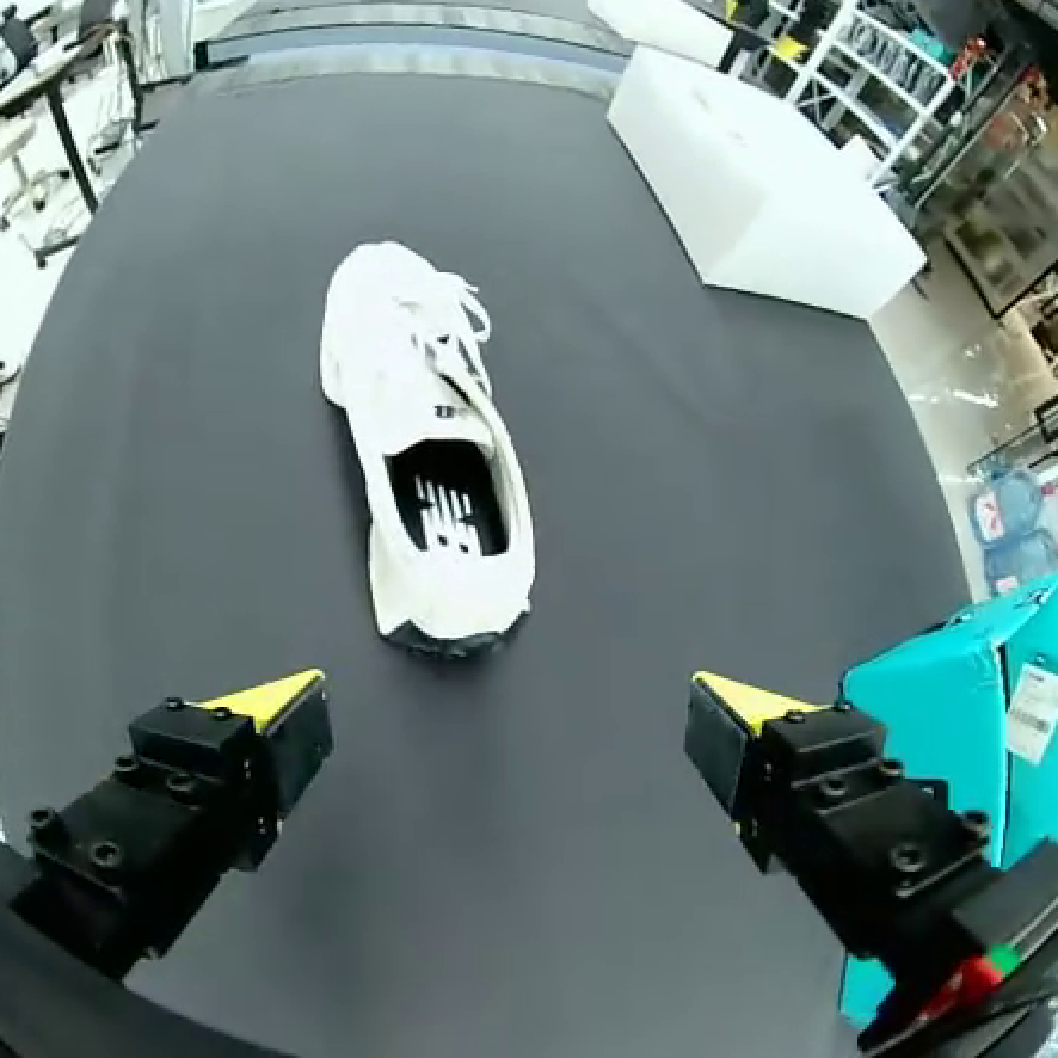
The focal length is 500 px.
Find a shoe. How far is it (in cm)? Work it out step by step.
Position in the image: (404, 328)
Edges: (361, 461), (505, 430)
Span in pixels = sqrt((505 - 361)**2 + (461 - 430)**2) = 147 px
True span ~ 7.5 cm
Distance = focal length * true span / span in pixels = 500 * 7.5 / 147 = 25.5 cm
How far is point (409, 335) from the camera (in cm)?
26.6
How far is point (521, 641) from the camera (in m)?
0.30
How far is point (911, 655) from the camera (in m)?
0.29
